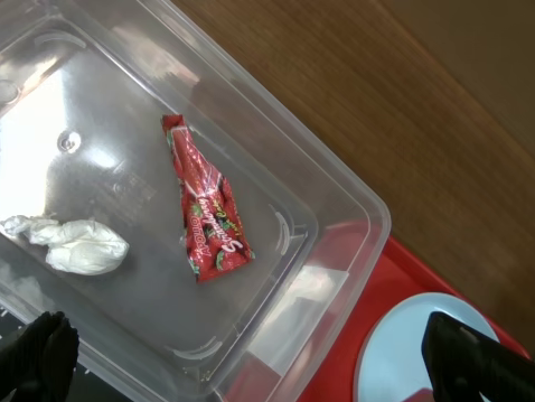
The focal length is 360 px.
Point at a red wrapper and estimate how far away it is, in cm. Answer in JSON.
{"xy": [216, 241], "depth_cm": 29.6}
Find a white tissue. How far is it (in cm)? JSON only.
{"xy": [86, 246], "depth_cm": 24.7}
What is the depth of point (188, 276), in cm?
29.6
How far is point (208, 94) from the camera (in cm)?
29.0
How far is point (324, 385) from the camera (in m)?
0.32
